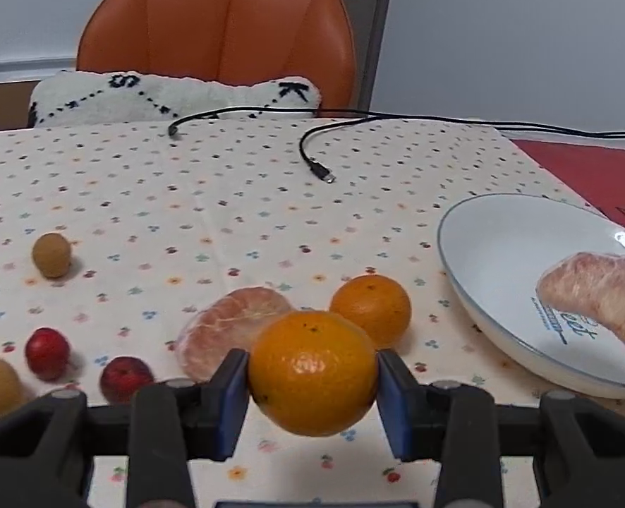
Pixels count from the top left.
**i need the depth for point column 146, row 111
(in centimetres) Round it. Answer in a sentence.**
The estimated depth of point column 146, row 111 from the camera is 76 cm.

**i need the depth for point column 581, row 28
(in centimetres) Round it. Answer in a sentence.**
The estimated depth of point column 581, row 28 from the camera is 98 cm.

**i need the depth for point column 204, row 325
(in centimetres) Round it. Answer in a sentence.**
The estimated depth of point column 204, row 325 from the camera is 25 cm.

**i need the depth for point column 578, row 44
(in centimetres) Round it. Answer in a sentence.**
The estimated depth of point column 578, row 44 from the camera is 100 cm.

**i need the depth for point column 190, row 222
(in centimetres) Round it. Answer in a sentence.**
The estimated depth of point column 190, row 222 from the camera is 36 cm.

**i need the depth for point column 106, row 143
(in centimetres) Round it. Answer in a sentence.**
The estimated depth of point column 106, row 143 from the camera is 46 cm.

